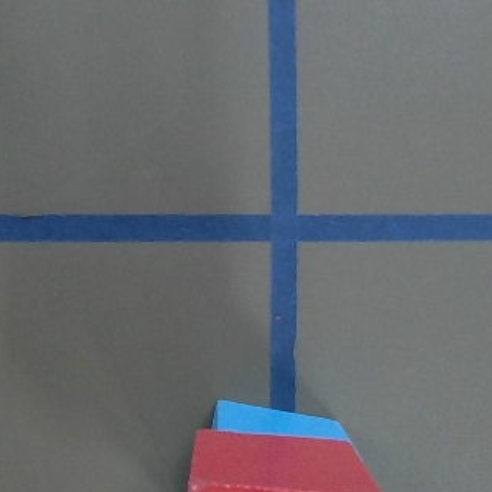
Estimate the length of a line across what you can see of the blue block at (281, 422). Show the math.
Real span ≈ 4.7 cm
Endpoints: (215, 414), (343, 430)
Apparent span = √((343 - 215)² + (430 - 414)²) = 129 px
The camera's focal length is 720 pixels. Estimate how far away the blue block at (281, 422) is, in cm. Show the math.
Distance from the camera = focal length · real span / apparent span = 720 · 4.7 / 129 = 26.2 cm
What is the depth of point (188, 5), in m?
0.259
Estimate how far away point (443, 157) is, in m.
0.267
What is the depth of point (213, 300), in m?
0.270
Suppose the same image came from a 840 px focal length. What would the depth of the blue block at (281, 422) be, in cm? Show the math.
Distance from the camera = focal length · real span / apparent span = 840 · 4.7 / 129 = 30.6 cm
